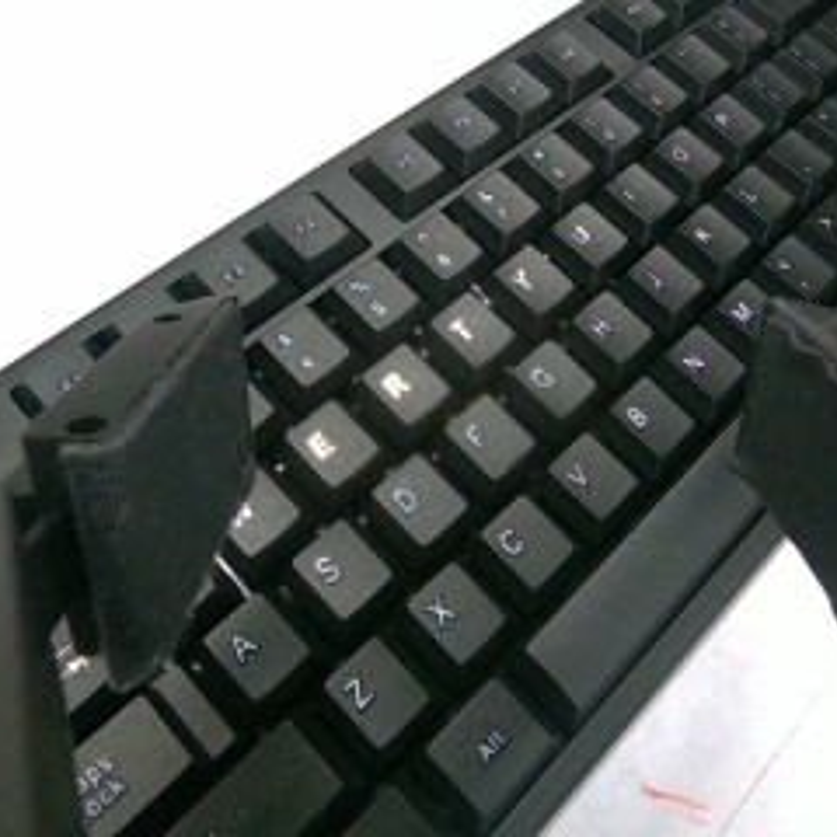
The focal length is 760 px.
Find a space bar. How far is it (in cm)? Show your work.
Position in the image: (601, 629)
Endpoints: (616, 547), (678, 604)
Span in the image = sqrt((678 - 616)^2 + (604 - 547)^2) = 84 px
True span ≈ 1.5 cm
Distance from the camera = focal length * true span / span in the image = 760 * 1.5 / 84 = 13.6 cm
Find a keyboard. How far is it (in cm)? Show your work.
Position in the image: (503, 280)
Endpoints: (385, 131), (706, 629)
Span in the image = sqrt((706 - 385)^2 + (629 - 131)^2) = 592 px
True span ≈ 12.8 cm
Distance from the camera = focal length * true span / span in the image = 760 * 12.8 / 592 = 16.4 cm
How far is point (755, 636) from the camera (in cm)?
15.7
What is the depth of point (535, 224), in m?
0.171
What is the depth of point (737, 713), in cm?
15.0
